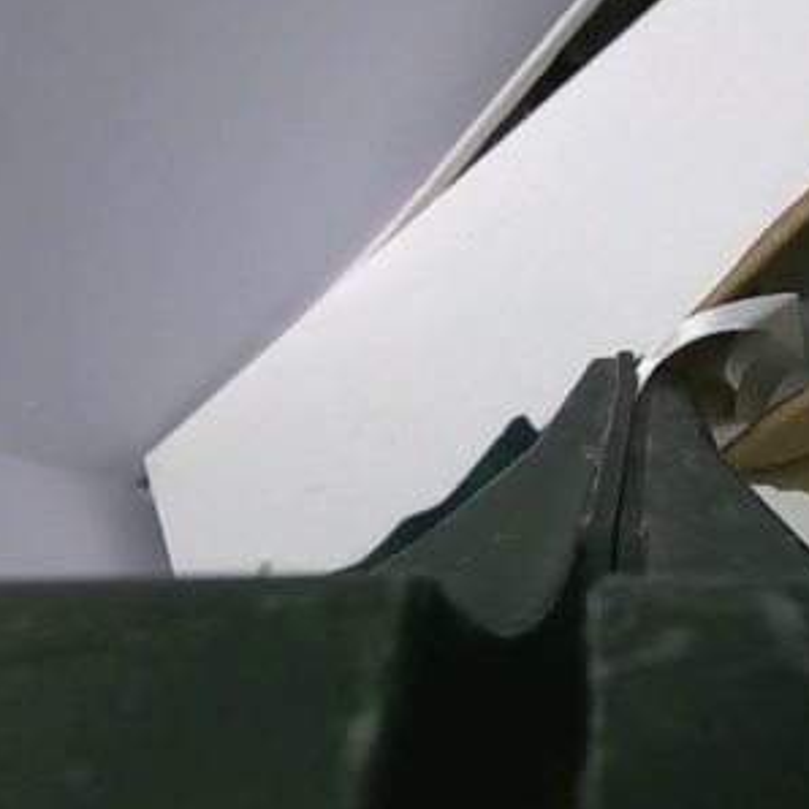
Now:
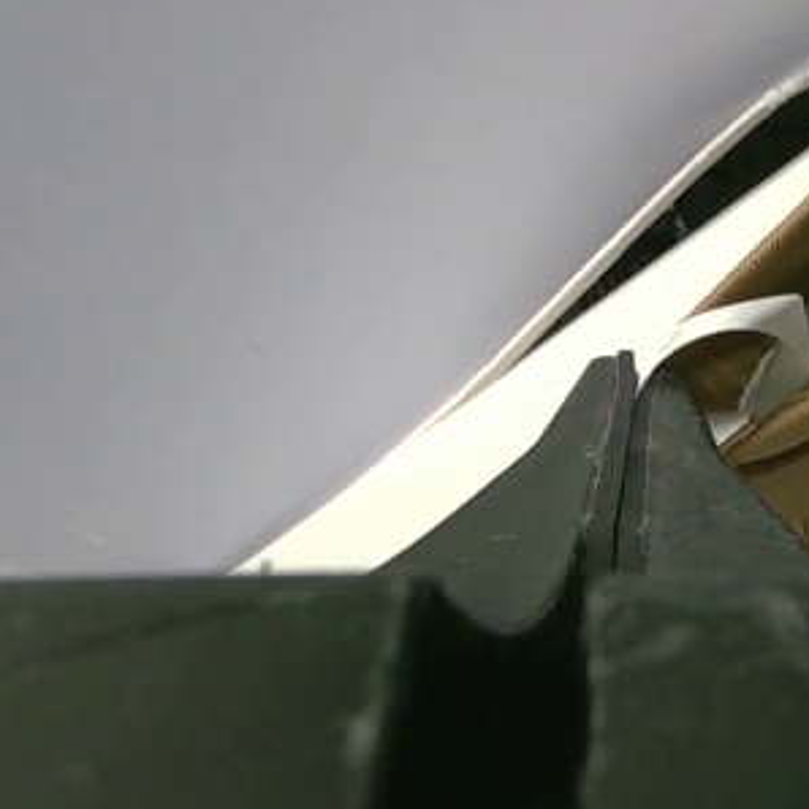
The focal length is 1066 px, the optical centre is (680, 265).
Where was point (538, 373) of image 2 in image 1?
[474, 189]
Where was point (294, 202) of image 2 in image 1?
[178, 12]
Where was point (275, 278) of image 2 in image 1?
[172, 101]
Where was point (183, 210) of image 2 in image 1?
[51, 26]
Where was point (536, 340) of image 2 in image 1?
[470, 158]
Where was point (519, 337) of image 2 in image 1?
[453, 157]
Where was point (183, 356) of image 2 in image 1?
[83, 195]
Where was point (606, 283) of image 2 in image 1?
[540, 92]
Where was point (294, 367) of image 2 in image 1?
[210, 201]
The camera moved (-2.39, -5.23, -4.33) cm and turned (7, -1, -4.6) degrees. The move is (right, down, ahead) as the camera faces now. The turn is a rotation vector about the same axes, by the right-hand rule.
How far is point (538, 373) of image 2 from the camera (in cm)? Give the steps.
Match in image 1: (474, 189)
Lens distortion: small
Without the rotation = (474, 189) rotated by (-7, 1, 4.6) degrees = (495, 304)
Parallax in y = 304 - 373 = -69 px
Pixels from centre = 304 - 265 = 39 px
Depth = (focal length · move down - pixels from centre · move ahead) / parallax = (1066 · (-5.23) - 39 · (-4.33)) / (-69) = (-5575.18 - (-168.87)) / (-69) = -5406.31 / (-69) = 78.4 cm
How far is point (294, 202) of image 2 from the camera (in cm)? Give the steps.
Match in image 1: (178, 12)
Lens distortion: small
Without the rotation = (178, 12) rotated by (-7, 1, 4.6) degrees = (228, 110)
Parallax in y = 110 - 202 = -92 px
Pixels from centre = 110 - 265 = -155 px
Depth = (focal length · move down - pixels from centre · move ahead) / parallax = (1066 · (-5.23) - (-155) · (-4.33)) / (-92) = (-5575.18 - 671.15) / (-92) = -6246.33 / (-92) = 67.9 cm
